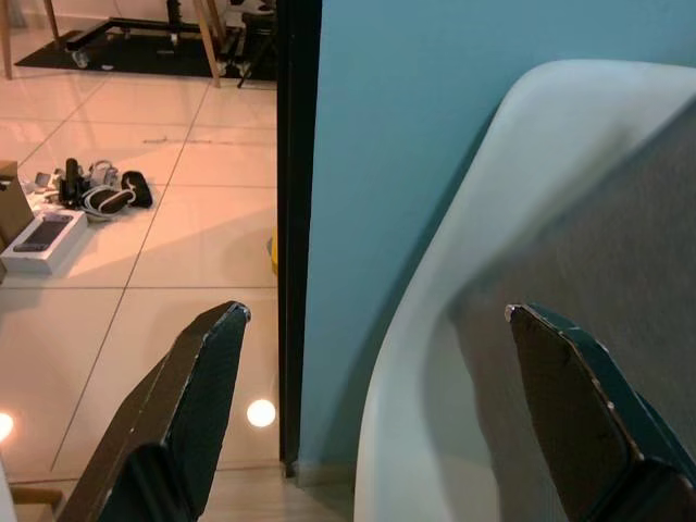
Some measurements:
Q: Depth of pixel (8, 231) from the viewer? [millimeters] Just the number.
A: 1179
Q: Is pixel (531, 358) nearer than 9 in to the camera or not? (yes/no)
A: Yes
